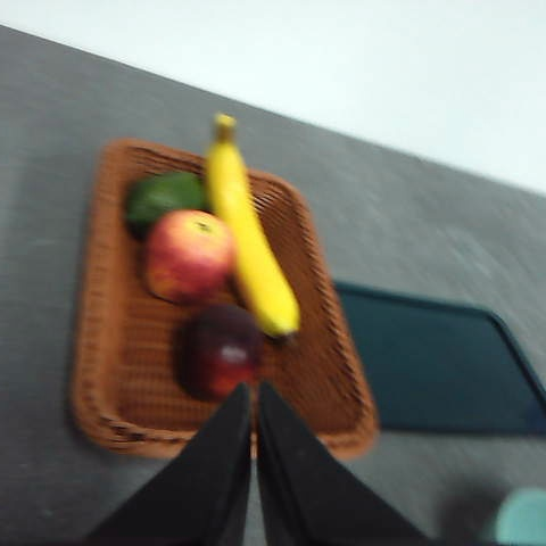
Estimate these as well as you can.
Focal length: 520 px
> Is the red-orange apple's pixel x-coordinate less than half the image width? Format: JSON
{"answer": "yes"}
> Taking the gripper as zero, is the red-orange apple's sideways error toward the camera's right or left? Format: JSON
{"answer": "left"}
> If you rotated this photo by 180 degrees, would the plum be the lower of the two, compared with the banana? Format: JSON
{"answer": "no"}
